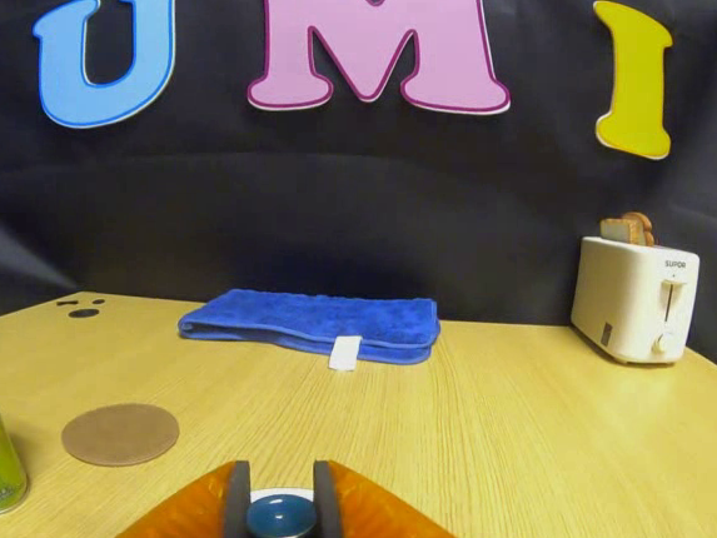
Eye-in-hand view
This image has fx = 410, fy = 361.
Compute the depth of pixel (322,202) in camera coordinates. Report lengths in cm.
That's 60.8 centimetres.

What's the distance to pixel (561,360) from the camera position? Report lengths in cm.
It's 48.6 centimetres away.

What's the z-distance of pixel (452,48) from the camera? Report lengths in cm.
Somewhere near 49.6 centimetres.

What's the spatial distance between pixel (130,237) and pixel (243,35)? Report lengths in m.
0.450 metres

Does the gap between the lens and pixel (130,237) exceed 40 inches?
No.

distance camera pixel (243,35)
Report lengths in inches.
Pixel (243,35) sits about 19.7 inches away.

